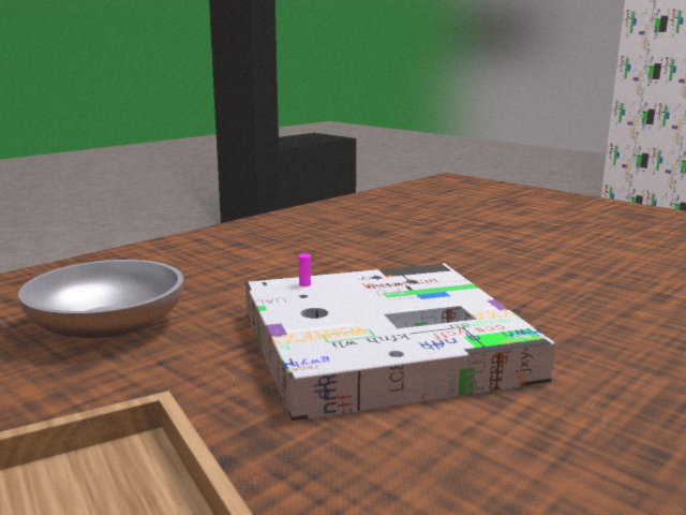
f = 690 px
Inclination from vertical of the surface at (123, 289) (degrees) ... 52 deg
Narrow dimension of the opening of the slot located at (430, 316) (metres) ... 0.02 m
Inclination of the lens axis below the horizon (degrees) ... 18 deg
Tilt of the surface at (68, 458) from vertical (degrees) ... 89 deg
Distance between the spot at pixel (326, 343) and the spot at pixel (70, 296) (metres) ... 0.18 m
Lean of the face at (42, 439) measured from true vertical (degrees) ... 0 deg
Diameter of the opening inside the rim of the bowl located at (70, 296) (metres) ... 0.08 m
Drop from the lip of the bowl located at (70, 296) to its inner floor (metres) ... 0.02 m
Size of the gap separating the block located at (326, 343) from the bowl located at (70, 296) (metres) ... 0.04 m
